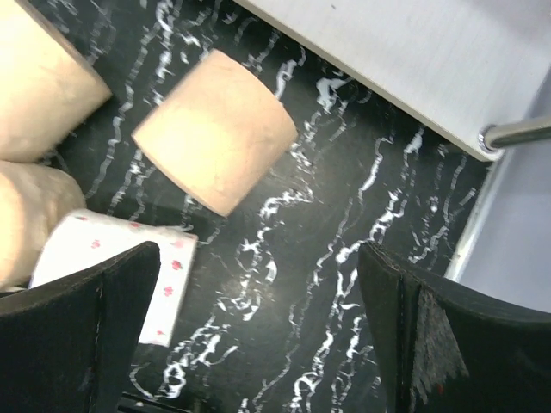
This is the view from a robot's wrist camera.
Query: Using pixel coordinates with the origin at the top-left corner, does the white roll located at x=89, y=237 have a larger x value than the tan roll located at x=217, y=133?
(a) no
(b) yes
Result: (a) no
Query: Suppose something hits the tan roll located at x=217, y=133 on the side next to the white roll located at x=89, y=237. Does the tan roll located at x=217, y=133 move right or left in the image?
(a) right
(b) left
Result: (a) right
